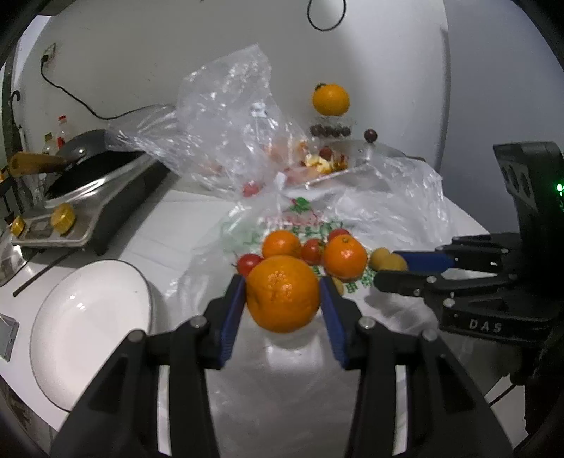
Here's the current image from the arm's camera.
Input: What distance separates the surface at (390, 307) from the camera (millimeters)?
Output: 175 millimeters
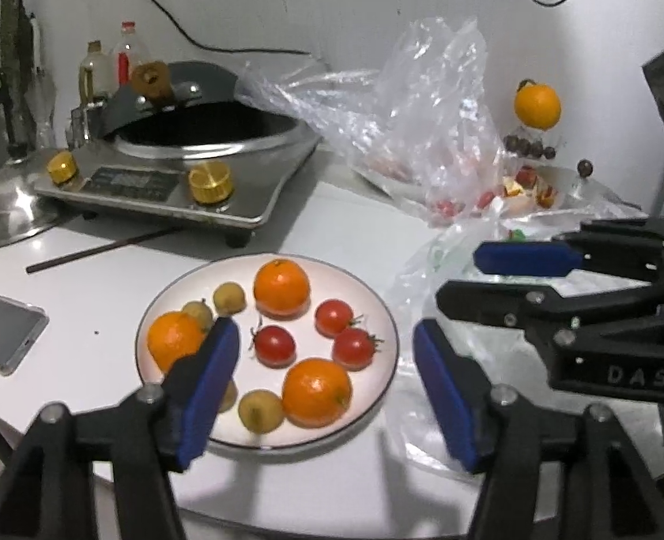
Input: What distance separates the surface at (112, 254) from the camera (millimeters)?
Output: 332 millimeters
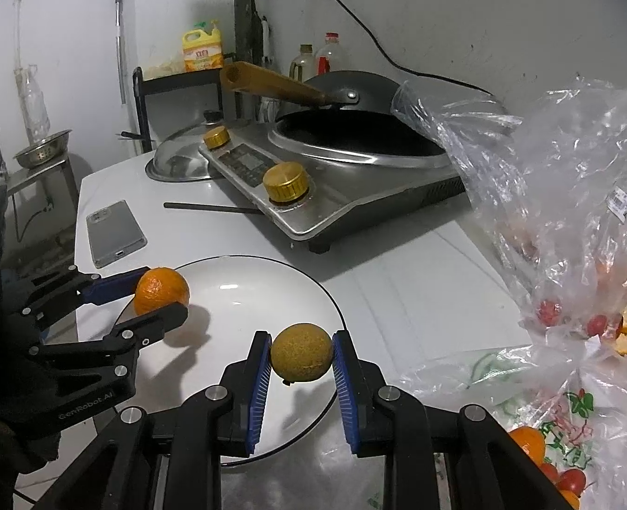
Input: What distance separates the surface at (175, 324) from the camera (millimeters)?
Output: 169 millimeters
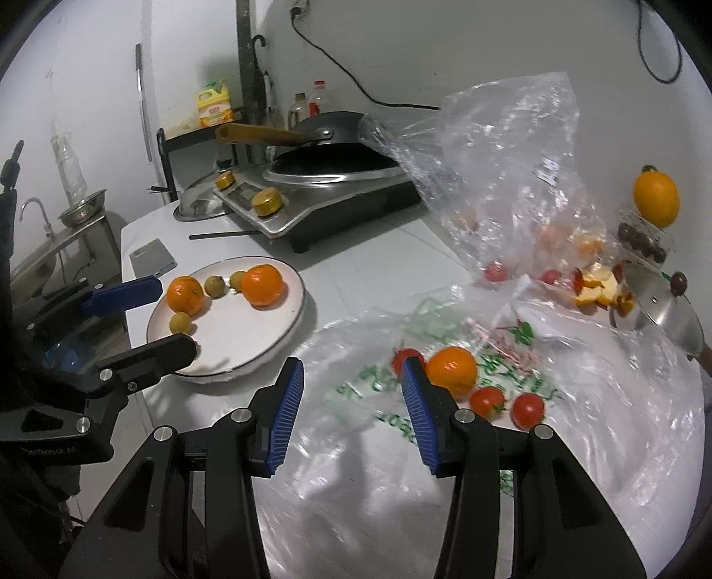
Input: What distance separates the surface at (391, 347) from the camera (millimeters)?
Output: 225 millimeters
